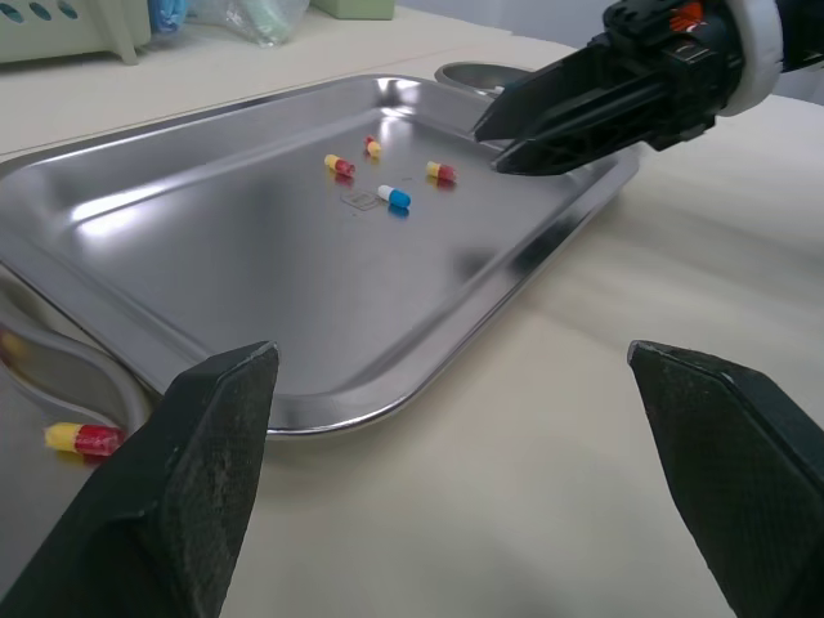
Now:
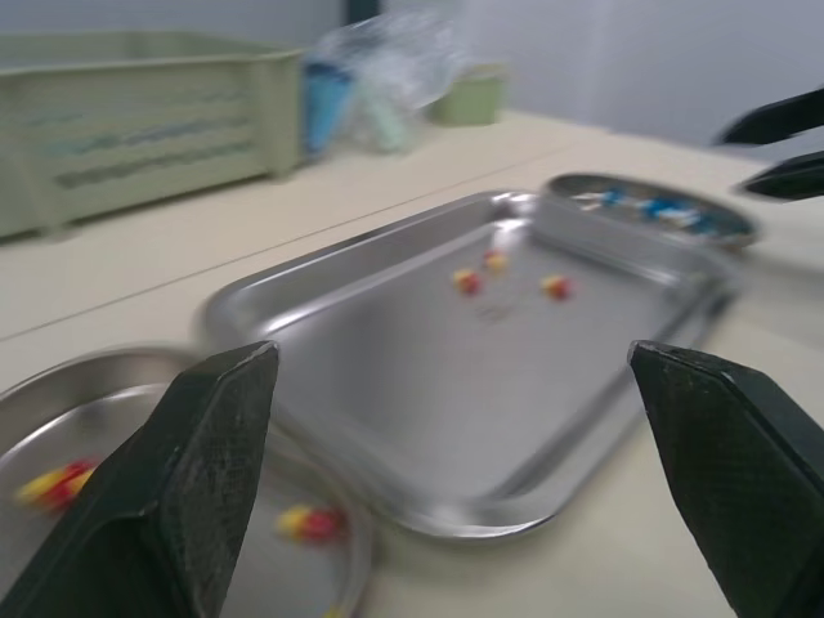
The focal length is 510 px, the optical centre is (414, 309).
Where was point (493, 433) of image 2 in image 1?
[353, 321]
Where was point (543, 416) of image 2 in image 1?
[415, 302]
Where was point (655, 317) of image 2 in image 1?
[548, 202]
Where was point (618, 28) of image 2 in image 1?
out of view
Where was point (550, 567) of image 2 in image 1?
[405, 463]
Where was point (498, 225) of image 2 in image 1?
[385, 112]
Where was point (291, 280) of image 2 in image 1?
[110, 156]
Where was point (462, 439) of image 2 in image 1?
[315, 330]
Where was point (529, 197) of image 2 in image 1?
[419, 81]
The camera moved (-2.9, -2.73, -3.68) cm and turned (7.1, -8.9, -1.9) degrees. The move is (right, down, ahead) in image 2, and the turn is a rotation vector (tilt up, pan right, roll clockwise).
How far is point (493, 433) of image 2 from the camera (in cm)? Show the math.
Match in image 1: (353, 321)
Lens distortion: small
With the camera's turn undone = (353, 321) rotated by (-7.1, 8.9, 1.9) degrees = (431, 384)
Shift in x = 431 - 493 = -62 px
Pixels from centre = 431 - 414 = 17 px
Depth = (focal length * move right - pixels from centre * move ahead) / shift = (510 * (-2.9) - 17 * (-3.68)) / (-62) = (-1479 - (-62.56)) / (-62) = -1416.44 / (-62) = 22.8 cm
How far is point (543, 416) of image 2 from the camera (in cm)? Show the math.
Match in image 1: (415, 302)
Lens distortion: small
With the camera's turn undone = (415, 302) rotated by (-7.1, 8.9, 1.9) degrees = (494, 367)
Shift in x = 494 - 543 = -49 px
Pixels from centre = 494 - 414 = 80 px
Depth = (focal length * move right - pixels from centre * move ahead) / shift = (510 * (-2.9) - 80 * (-3.68)) / (-49) = (-1479 - (-294.4)) / (-49) = -1184.6 / (-49) = 24.2 cm
